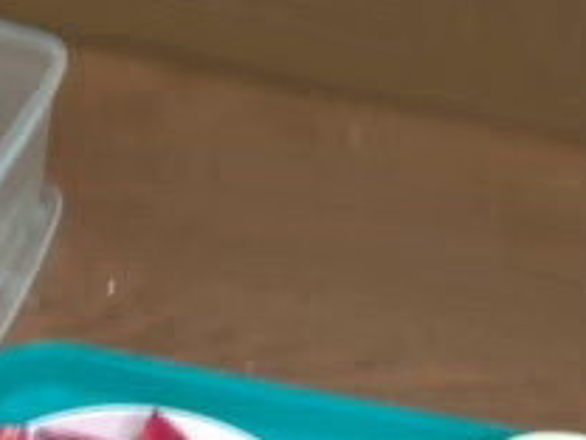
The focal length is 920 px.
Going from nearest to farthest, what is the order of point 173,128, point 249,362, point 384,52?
point 249,362 → point 173,128 → point 384,52

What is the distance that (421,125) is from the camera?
0.653 m

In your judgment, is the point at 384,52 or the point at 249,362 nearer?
the point at 249,362

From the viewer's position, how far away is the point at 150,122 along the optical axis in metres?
0.587

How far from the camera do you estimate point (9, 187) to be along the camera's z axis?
0.386 m

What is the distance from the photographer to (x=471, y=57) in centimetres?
64.9

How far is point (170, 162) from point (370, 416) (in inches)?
8.55

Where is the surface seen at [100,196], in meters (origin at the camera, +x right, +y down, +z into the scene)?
(-0.112, -0.014, 0.520)

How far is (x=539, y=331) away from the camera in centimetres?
51.4

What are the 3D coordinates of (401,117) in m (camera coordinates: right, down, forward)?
(0.075, -0.073, 0.658)

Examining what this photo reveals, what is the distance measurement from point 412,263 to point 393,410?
129 millimetres

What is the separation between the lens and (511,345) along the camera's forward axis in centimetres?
49.8

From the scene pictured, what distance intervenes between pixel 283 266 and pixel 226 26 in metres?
0.212

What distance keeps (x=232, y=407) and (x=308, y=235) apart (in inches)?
5.76

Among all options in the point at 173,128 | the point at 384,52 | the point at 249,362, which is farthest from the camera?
the point at 384,52

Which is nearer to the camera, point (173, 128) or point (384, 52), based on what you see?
point (173, 128)

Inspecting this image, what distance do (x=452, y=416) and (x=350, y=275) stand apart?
4.01 inches

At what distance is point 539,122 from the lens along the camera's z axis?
2.230ft

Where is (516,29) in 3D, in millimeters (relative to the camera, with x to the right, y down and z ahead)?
(150, -128, 635)

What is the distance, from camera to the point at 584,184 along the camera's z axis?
0.639 m

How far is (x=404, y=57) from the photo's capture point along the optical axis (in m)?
0.650

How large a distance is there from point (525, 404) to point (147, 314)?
19.5 cm
